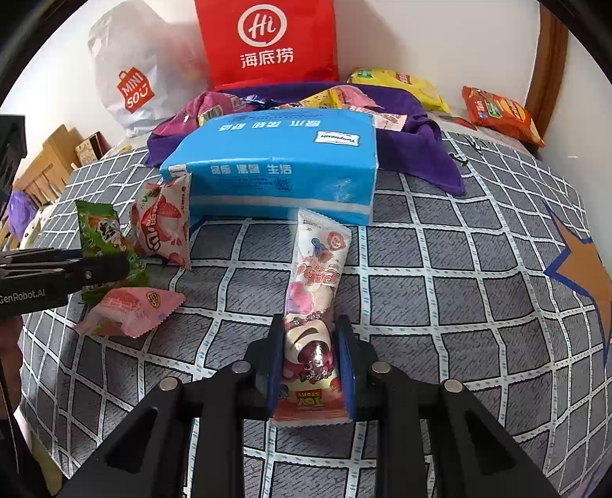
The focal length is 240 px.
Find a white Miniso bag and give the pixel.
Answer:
(131,81)

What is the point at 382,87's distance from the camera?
306mm

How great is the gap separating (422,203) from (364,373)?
0.499 feet

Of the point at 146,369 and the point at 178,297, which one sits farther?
the point at 178,297

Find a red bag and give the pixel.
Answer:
(268, 38)

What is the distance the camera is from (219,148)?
146mm

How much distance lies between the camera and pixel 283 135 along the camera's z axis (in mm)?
144

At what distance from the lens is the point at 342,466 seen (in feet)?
0.252

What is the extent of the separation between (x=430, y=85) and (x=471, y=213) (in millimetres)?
337

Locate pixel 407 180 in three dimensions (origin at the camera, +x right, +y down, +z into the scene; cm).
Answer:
(9.0, -6.2, 19.7)

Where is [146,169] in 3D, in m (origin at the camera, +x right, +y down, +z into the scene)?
(-0.219, -0.112, 0.264)

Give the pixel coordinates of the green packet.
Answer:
[104,241]

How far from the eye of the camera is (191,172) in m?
0.148

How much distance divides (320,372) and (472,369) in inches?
3.31

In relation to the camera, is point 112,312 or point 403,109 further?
point 403,109

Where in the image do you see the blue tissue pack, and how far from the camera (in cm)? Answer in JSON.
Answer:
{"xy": [279, 167], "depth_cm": 13.6}

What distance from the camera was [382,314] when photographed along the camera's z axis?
0.126 metres

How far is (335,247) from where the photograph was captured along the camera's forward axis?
131mm

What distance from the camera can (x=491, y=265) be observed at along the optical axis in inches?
5.37

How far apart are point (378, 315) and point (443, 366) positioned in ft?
0.156

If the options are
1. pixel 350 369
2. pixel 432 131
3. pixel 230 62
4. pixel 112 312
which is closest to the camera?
pixel 350 369
